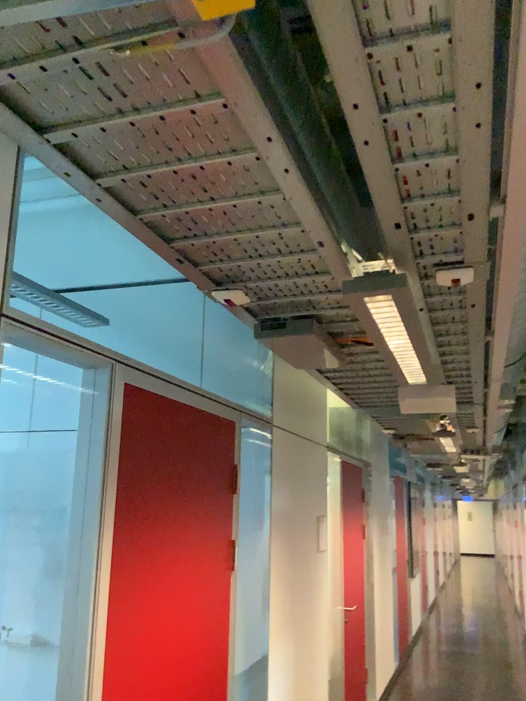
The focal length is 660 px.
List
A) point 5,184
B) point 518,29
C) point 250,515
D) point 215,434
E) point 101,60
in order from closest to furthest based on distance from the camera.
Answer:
1. point 518,29
2. point 101,60
3. point 5,184
4. point 215,434
5. point 250,515

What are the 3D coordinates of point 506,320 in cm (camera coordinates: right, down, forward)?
(71, -9, 193)

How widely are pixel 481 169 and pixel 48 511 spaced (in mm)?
3149

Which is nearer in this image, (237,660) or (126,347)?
(237,660)

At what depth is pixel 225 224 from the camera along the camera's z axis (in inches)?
53.9

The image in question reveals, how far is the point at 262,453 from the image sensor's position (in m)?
3.13

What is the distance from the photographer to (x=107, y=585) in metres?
1.77

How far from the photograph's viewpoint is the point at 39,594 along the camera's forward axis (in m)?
3.49

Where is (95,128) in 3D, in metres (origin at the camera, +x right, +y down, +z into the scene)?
(-0.26, -0.34, 1.02)

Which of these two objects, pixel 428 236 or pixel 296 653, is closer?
pixel 428 236

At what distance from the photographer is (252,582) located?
290 centimetres

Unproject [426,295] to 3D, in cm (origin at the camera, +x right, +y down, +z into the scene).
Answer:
(44, -15, 176)

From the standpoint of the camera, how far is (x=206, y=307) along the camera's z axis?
11.6ft

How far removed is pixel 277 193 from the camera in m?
1.23

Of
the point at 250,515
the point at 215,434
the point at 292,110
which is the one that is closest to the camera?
the point at 292,110

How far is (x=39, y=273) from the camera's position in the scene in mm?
3837

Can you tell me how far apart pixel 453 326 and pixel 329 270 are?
0.60 m

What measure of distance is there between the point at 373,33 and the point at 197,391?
1.72 m

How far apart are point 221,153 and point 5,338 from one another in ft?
2.36

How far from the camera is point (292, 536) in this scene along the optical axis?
11.7 ft

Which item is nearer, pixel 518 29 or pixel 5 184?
pixel 518 29

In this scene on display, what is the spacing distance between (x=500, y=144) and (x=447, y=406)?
7.26 feet

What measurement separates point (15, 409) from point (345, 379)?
1.87m
